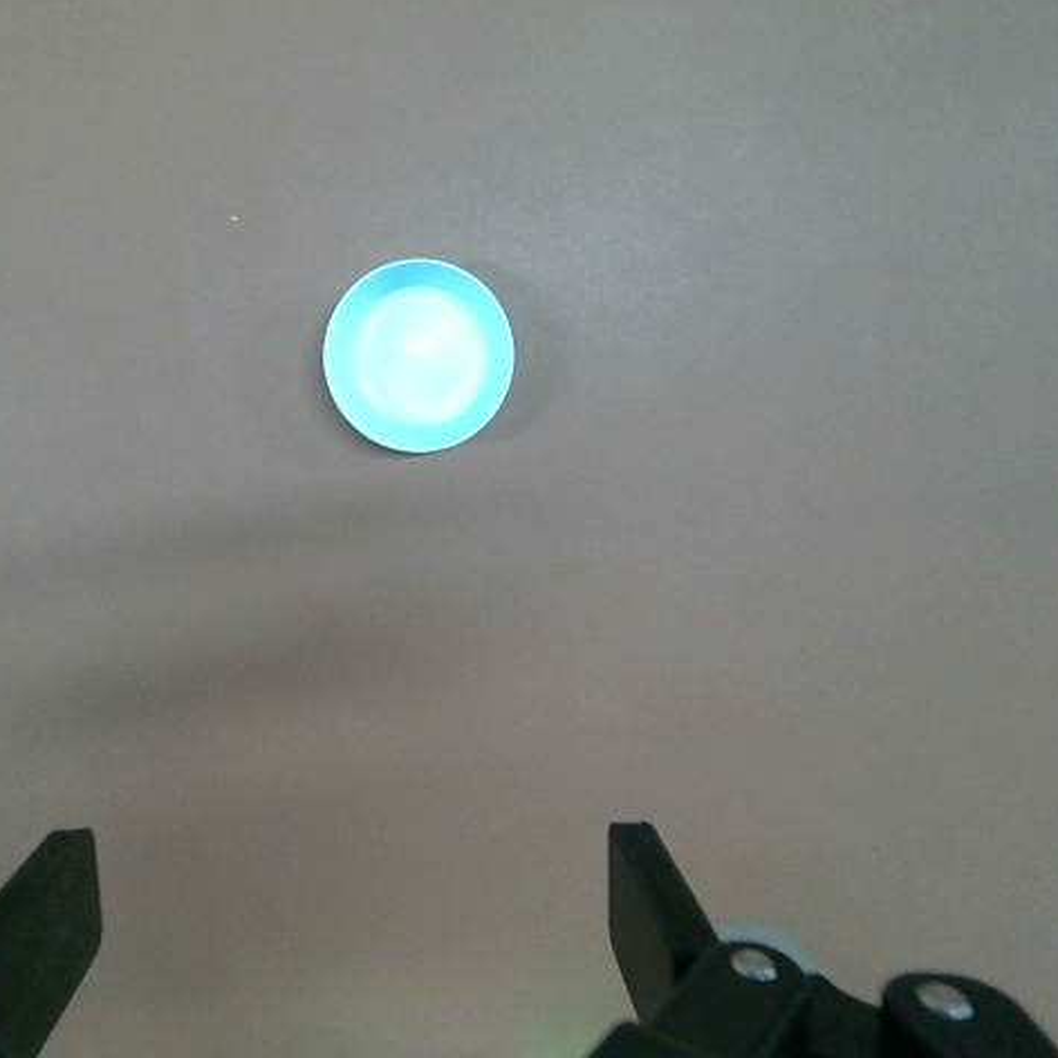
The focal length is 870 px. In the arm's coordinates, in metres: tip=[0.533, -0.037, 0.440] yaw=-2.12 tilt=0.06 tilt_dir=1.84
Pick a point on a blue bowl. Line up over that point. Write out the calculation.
Blue bowl: pixel (418, 357)
Where the gripper would land: (416, 506)
Offset right in the image: about 0.003 m
Offset up in the image: about 0.103 m
Image right, in the arm's axes = (cos(yaw), sin(yaw)) = (cos(-2.12), sin(-2.12)) = (-0.522, -0.853)
Image up, in the arm's axes = (-sin(yaw), cos(yaw)) = (0.853, -0.522)
Move = offset right * image right + offset up * image up = 0.003 * (-0.522, -0.853) + 0.103 * (0.853, -0.522) = (0.086, -0.056) m
New position = tip + move = (0.533, -0.037) + (0.086, -0.056) = (0.619, -0.093) m
Length of the move = sqrt(0.086^2 + (-0.056)^2) = 0.103 m
Lined up before the move (within 0.02 m)? 0.103 >= 0.02, so no
